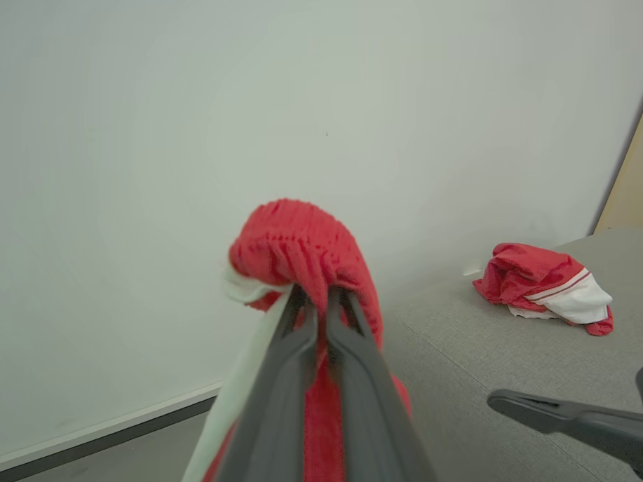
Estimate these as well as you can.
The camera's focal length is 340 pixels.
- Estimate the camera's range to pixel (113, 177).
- approximately 50.8 cm
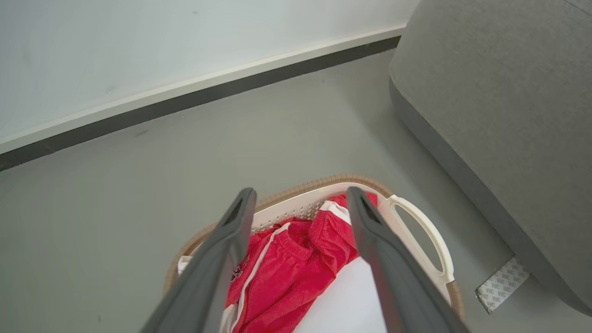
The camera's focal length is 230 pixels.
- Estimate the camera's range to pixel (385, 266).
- approximately 6.6 cm
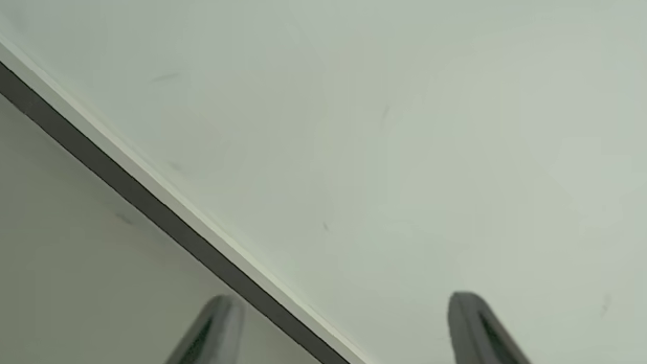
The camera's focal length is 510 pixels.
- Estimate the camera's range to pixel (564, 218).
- approximately 67.1 cm
